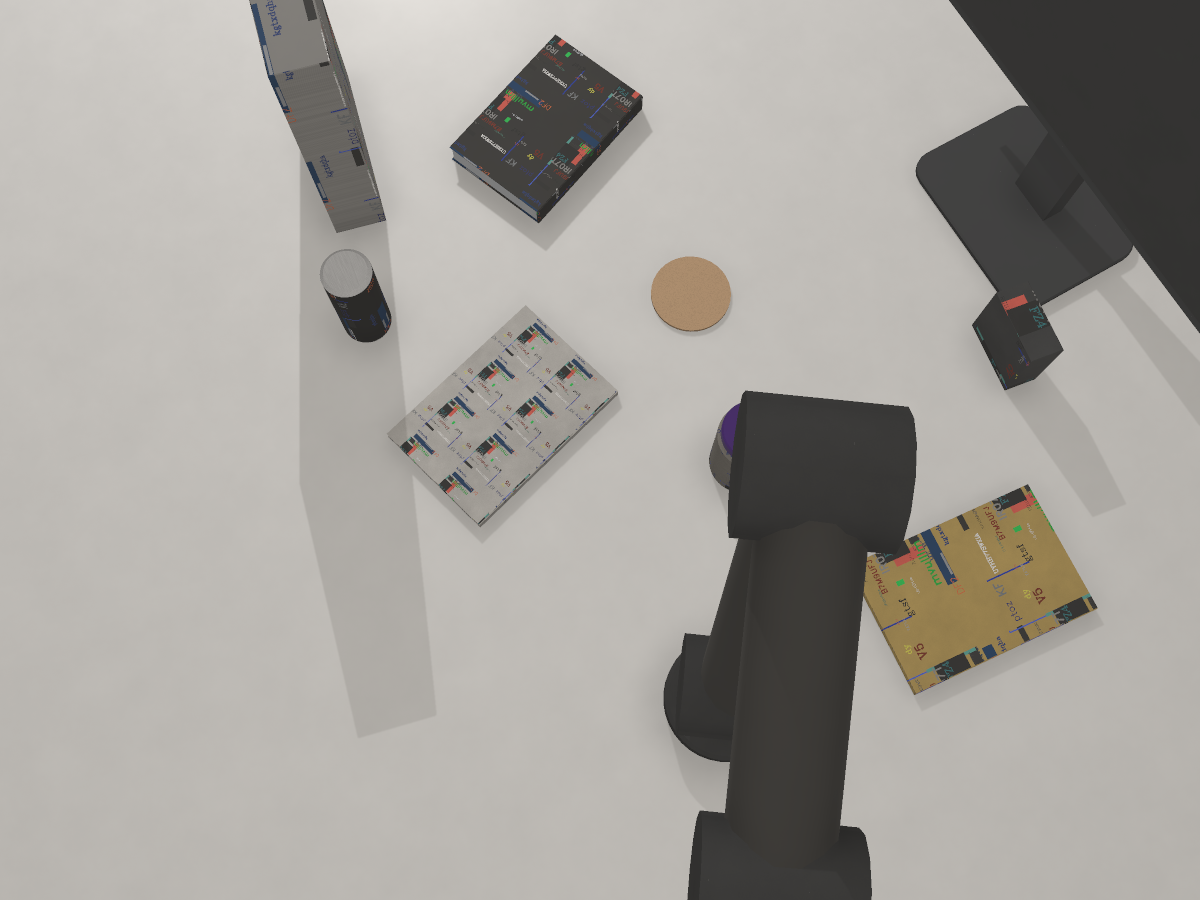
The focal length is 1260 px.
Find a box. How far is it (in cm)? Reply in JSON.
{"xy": [319, 107], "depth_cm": 119.6}
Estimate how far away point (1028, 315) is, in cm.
130.9
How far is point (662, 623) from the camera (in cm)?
130.9
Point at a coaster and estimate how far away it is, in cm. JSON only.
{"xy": [690, 294], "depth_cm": 140.8}
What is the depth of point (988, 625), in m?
1.30
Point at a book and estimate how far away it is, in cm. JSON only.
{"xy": [546, 128], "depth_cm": 144.0}
